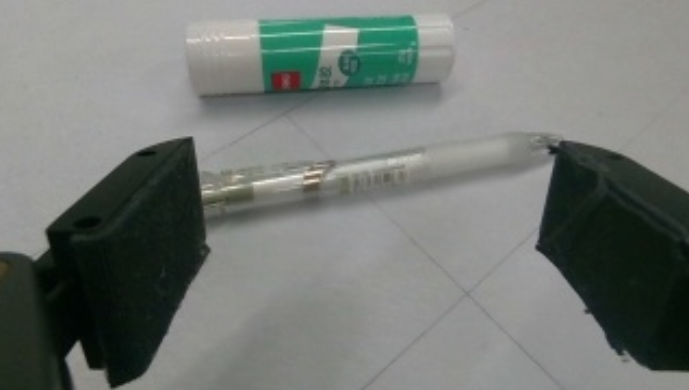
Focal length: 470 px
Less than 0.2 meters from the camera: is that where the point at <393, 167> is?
Yes

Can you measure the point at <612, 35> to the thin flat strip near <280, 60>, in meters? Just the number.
Not in view

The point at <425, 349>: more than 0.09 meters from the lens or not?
Yes

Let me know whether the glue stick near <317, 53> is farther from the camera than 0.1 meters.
Yes

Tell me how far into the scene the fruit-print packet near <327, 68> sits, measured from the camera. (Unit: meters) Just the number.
No fruit-print packet in view

